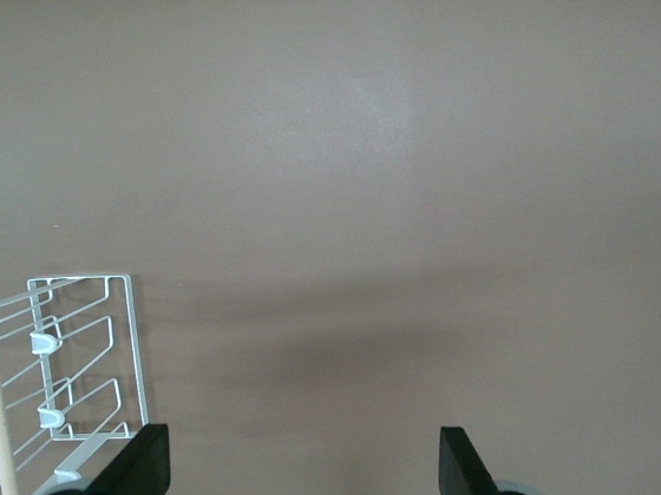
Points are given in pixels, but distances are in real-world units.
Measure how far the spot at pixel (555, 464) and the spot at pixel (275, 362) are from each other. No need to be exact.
Straight line: 16 inches.
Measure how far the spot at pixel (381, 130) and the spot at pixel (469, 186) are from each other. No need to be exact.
Around 5 inches.
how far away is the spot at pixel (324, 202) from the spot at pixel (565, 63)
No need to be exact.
Approximately 13 inches.
